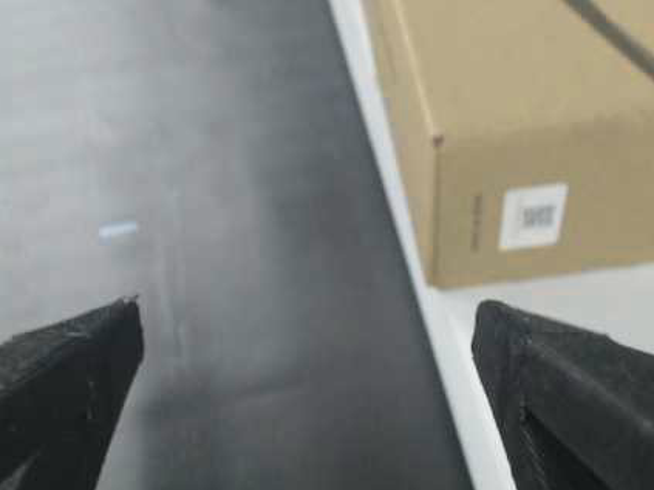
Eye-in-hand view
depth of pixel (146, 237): 0.48 m
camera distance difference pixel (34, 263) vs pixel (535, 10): 0.11 m
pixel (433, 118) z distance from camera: 0.33 m
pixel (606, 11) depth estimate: 0.36 m
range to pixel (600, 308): 0.37 m
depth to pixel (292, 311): 0.44 m
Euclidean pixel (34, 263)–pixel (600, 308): 0.26 m
